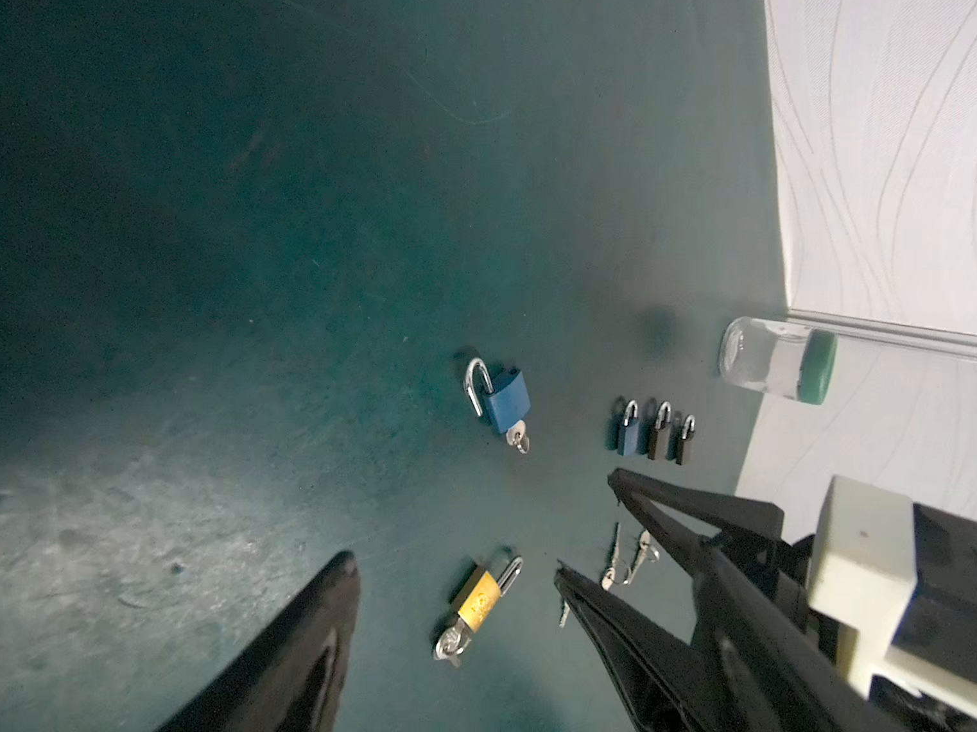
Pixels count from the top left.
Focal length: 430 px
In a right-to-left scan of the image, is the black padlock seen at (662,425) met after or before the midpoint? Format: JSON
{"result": "before"}
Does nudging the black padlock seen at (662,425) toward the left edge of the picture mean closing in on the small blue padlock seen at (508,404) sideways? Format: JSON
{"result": "yes"}
